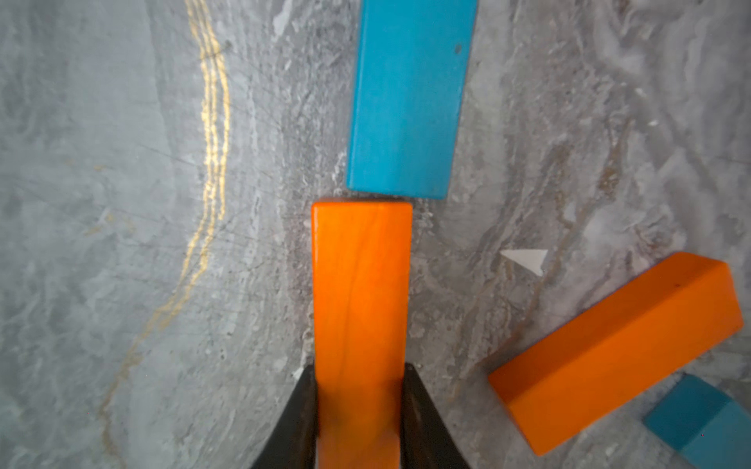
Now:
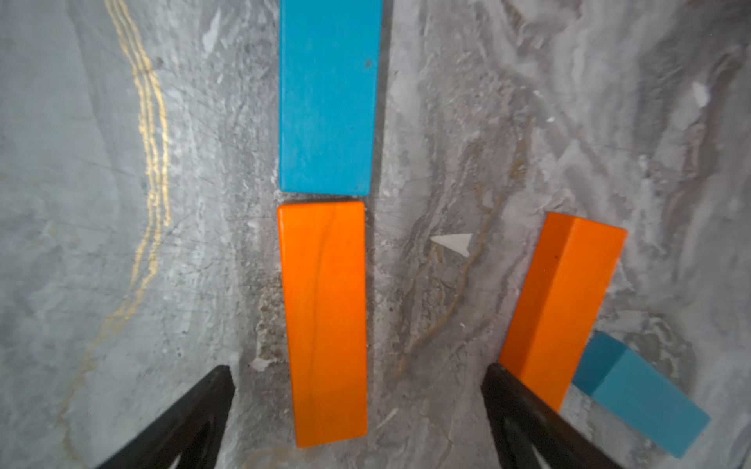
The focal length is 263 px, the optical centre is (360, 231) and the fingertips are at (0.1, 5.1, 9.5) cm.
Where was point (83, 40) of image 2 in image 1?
[154, 21]
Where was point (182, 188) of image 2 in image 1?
[239, 180]
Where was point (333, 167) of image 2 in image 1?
[409, 165]
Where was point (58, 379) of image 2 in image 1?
[102, 370]
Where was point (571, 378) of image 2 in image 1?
[645, 423]
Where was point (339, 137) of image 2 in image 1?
[418, 131]
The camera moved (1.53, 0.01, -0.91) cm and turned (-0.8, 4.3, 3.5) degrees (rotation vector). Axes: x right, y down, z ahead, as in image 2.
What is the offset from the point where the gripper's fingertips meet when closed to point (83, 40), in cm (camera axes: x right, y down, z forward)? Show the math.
In image 1: (154, 21)
Lens distortion: small
Without the rotation = (154, 21) rotated by (0.8, -4.3, -3.5) degrees = (103, 15)
Disparity in y = 15 − 40 = -25 px
Pixels from centre = 15 − 231 = -216 px
Depth = (focal length × move down − pixels from centre × move ahead) ÷ disparity = (263 × 0.01 − (-216) × (-0.91)) ÷ (-25) = (2.63 − 196.56) ÷ (-25) = -193.93 ÷ (-25) = 7.8 cm
Right of the camera ≈ -8.2 cm
Down from the camera ≈ -5.3 cm
Offset = (right, down, depth) − fingertips = (-8.2, -5.3, 7.8) − (0.1, 5.1, 9.5) = (-8.3, -10.4, -1.7) cm
Between the fingers? no
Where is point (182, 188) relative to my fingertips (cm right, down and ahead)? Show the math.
In image 1: (239, 180)
Lens distortion: small
Without the rotation = (239, 180) rotated by (0.8, -4.3, -3.5) degrees = (211, 183)
Disparity in x = 211 − 182 = 29 px
Pixels from centre = 211 − 360 = -149 px
Depth = (focal length × move right − pixels from centre × move ahead) ÷ disparity = (263 × 1.53 − (-149) × (-0.91)) ÷ 29 = (402.39 − 135.59) ÷ 29 = 266.8 ÷ 29 = 9.2 cm
Right of the camera = (x − centre x) × depth ÷ focal length = (182 − 360) × 9.2 ÷ 263 = -6.2 cm
Down from the camera = (y − centre y) × depth ÷ focal length = (188 − 231) × 9.2 ÷ 263 = -1.5 cm
Offset = (right, down, depth) − fingertips = (-6.2, -1.5, 9.2) − (0.1, 5.1, 9.5) = (-6.3, -6.6, -0.3) cm
Between the fingers? no
